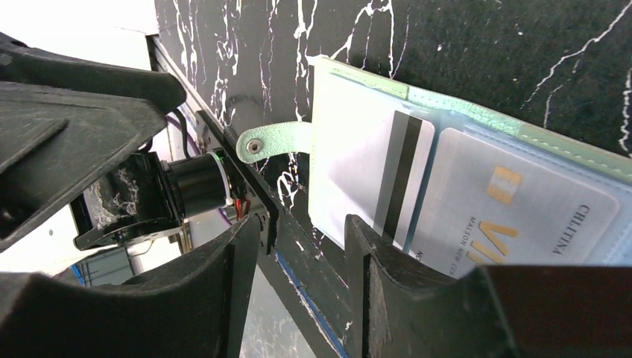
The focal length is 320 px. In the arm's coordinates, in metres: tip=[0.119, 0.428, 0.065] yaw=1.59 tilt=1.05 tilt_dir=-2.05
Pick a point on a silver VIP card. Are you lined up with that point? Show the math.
Silver VIP card: at (510, 212)
Where the gripper would land if lowered straight down: (357, 200)
Gap right in the image: about 0.071 m
Gap up in the image: about 0.026 m (as if seen from straight overhead; perspective puts the point's pixel below the landing spot)
Image right, in the arm's axes = (cos(yaw), sin(yaw)) = (cos(1.59), sin(1.59)) = (-0.019, 1.000)
Image up, in the arm's axes = (-sin(yaw), cos(yaw)) = (-1.000, -0.019)
Move = gap right * image right + gap up * image up = 0.071 * (-0.019, 1.000) + 0.026 * (-1.000, -0.019) = (-0.027, 0.071) m
Goal = tip + move = (0.119, 0.428) + (-0.027, 0.071) = (0.092, 0.499) m
Distance to move = sqrt((-0.027)^2 + 0.071^2) = 0.076 m
Lined up (within 0.02 m)? 0.076 >= 0.02, so no
